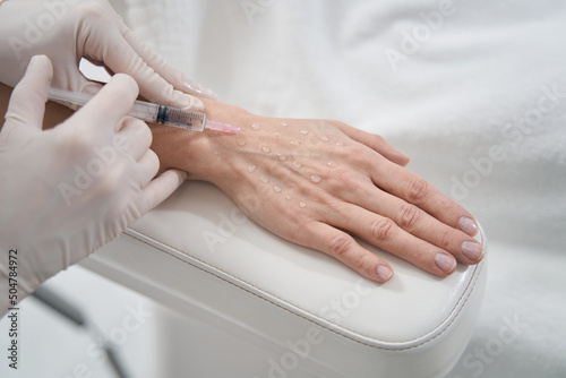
What's the physical length of the syringe @ <152, 113> (centimeters)? Return JSON.
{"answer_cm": 10.5}
Checking: how far is the syringe @ <152, 113> from my camera right now (centimeters)? Return JSON.
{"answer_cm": 38.1}
